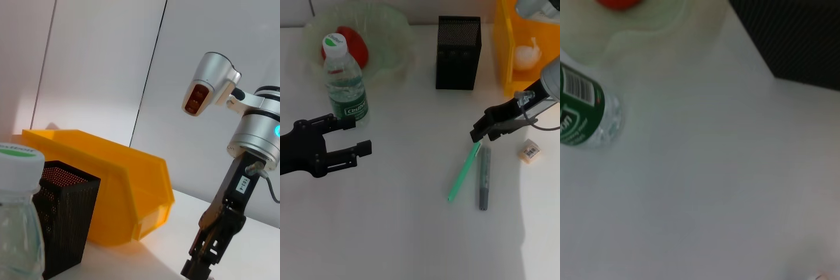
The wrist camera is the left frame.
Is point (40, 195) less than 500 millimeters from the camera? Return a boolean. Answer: True
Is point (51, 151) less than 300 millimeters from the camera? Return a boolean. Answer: False
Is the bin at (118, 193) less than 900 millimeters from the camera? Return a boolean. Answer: True
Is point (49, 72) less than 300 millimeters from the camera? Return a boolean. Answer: False
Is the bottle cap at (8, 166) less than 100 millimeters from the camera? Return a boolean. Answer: False
